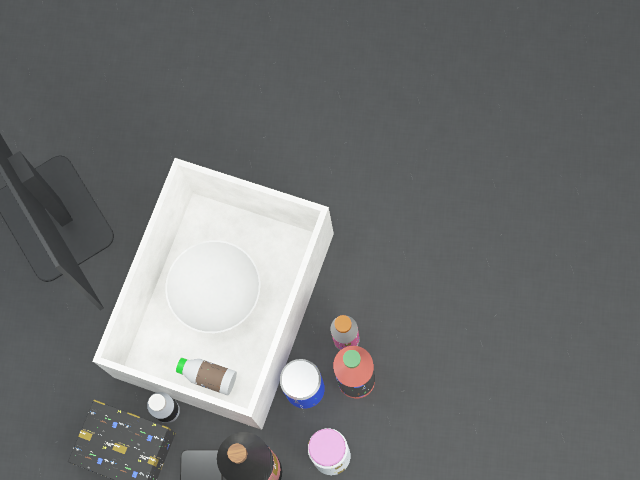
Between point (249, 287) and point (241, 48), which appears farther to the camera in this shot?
point (241, 48)

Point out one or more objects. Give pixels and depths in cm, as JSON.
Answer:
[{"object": "jar", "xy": [329, 451], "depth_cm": 219.1}]

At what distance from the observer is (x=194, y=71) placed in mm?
2562

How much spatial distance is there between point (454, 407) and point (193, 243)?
59.1cm

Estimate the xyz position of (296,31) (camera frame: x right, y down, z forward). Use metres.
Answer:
(-0.048, -0.423, 2.572)

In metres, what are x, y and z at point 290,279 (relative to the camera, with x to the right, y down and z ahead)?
(-0.056, 0.076, 2.427)

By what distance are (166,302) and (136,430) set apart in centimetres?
26.7

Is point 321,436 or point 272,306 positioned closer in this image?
point 321,436

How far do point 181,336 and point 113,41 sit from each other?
63.7 cm

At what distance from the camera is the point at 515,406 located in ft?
7.663

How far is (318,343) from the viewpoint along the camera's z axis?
239.2 centimetres

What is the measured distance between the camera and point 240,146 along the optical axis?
251.2cm

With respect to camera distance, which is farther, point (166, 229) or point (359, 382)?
point (166, 229)

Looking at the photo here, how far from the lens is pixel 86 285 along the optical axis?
224.9 centimetres

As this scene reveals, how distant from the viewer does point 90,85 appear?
101.14 inches

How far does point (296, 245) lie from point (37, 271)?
50.5 cm

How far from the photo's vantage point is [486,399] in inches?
92.23

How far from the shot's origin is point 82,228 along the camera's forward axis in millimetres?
2475
